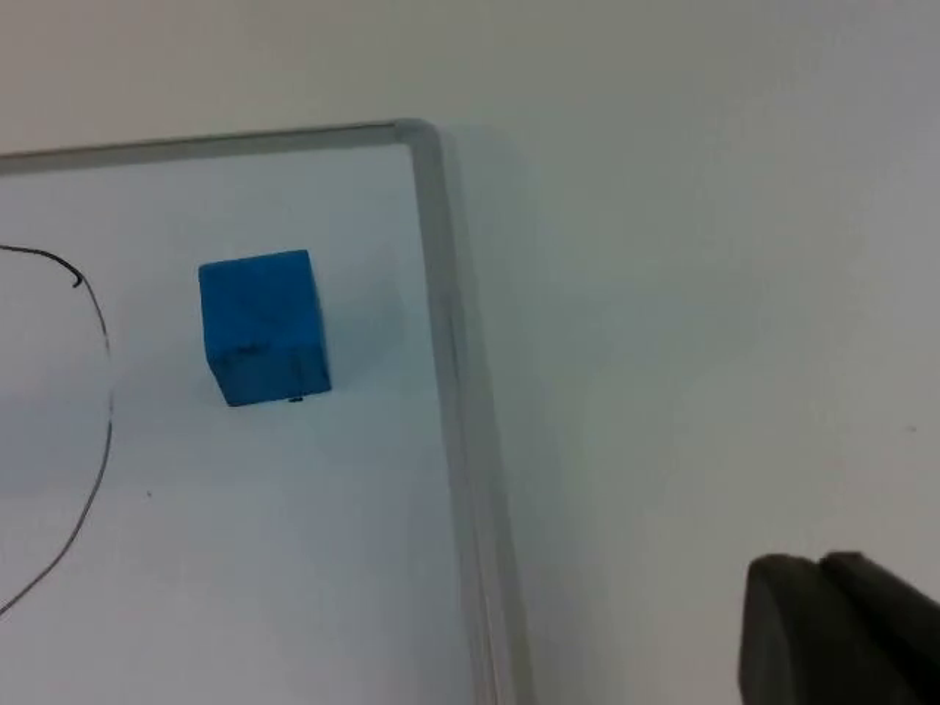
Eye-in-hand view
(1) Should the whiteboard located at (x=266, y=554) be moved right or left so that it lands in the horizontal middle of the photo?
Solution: Right.
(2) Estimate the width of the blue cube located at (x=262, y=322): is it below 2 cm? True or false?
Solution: False.
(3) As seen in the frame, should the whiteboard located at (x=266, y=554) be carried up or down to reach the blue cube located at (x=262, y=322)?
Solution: Up.
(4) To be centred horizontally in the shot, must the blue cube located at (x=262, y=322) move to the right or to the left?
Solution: Right.
